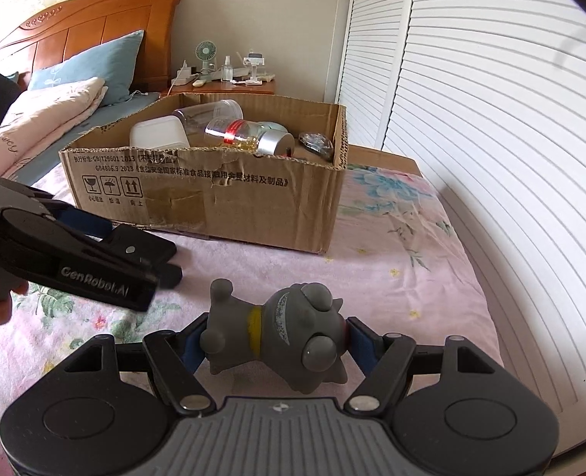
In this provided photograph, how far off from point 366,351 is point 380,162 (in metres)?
0.353

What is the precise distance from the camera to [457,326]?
0.176 metres

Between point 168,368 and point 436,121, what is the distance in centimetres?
59.1

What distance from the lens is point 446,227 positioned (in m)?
0.280

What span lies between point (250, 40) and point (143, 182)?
4.466ft

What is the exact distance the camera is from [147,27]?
36.25 inches

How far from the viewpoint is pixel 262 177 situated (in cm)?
18.6

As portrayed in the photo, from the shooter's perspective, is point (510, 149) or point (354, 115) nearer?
point (510, 149)

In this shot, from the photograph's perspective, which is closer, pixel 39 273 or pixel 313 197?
pixel 39 273

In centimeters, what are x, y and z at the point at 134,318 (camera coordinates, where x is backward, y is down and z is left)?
(-16.1, 5.2, 10.4)

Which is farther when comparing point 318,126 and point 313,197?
point 318,126

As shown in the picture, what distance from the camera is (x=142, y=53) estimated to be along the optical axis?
0.982 m

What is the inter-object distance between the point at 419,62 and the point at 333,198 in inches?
22.35

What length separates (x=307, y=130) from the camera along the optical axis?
0.396 meters

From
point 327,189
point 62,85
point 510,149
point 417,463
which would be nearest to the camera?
point 417,463

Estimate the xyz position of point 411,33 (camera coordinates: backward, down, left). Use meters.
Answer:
(-0.523, -0.503, -0.295)

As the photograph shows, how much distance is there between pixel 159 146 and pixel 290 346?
22.4 centimetres

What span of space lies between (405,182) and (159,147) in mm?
291

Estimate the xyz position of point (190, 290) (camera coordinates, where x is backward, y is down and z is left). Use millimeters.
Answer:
(-186, 36, 70)

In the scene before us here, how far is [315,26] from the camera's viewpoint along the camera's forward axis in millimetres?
1154

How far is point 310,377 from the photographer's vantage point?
112 mm

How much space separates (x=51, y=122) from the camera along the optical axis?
61.7 cm

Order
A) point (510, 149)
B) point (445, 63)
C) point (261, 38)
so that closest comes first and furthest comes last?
point (510, 149) < point (445, 63) < point (261, 38)
